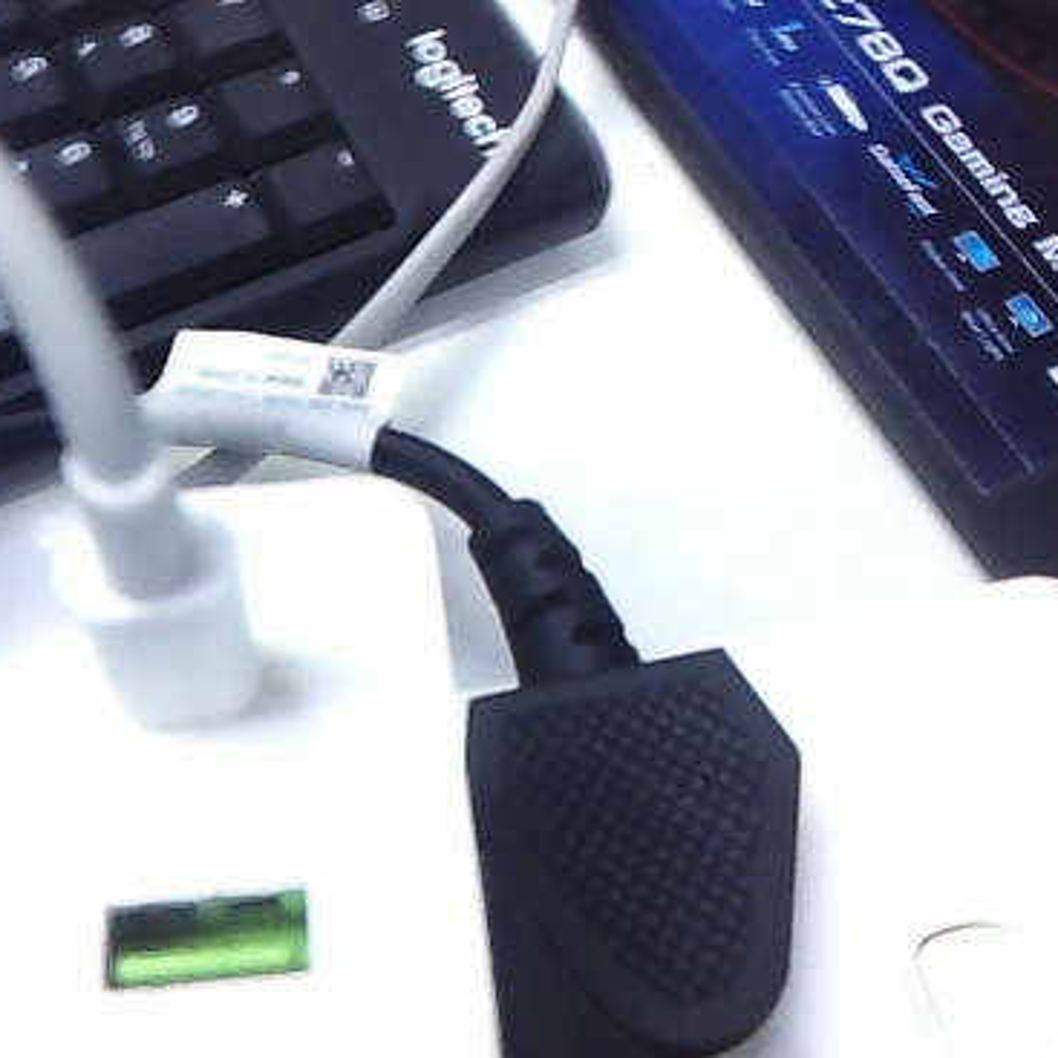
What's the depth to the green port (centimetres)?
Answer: ~8.1 centimetres
